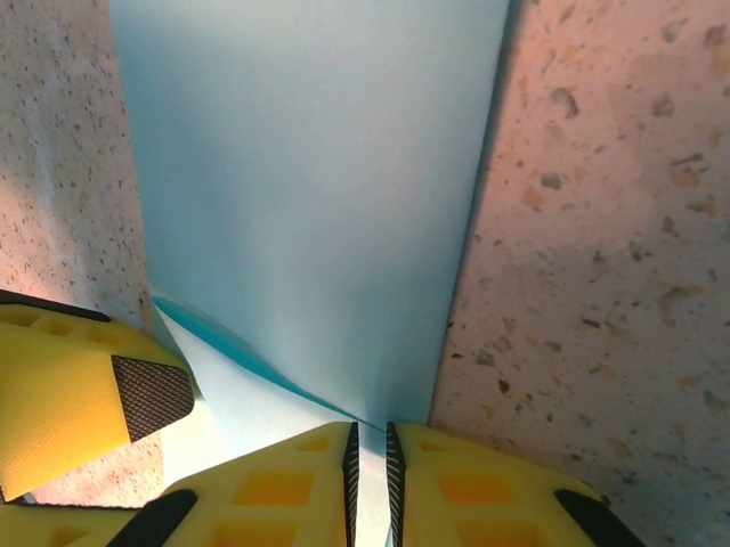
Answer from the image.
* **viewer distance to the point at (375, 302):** 3 in
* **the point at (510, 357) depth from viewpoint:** 3 in
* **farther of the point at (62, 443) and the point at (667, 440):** the point at (62, 443)
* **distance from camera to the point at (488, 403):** 3 in
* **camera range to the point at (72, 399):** 5 in
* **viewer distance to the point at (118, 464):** 8 in
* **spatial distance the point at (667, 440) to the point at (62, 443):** 6 in
